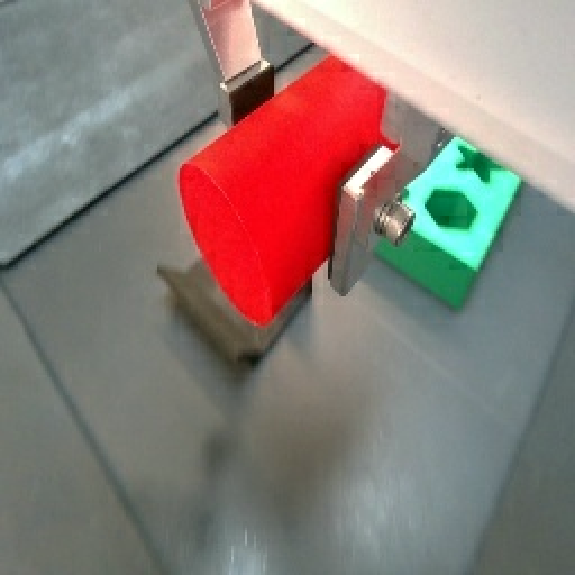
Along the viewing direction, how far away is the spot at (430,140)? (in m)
around 0.097 meters

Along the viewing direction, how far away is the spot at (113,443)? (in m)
around 0.306 meters

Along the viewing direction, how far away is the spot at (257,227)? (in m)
around 0.110 meters

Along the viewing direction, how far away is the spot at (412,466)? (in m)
around 0.284 meters

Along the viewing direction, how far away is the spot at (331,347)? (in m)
around 0.342 meters

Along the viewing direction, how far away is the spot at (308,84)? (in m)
around 0.138 meters

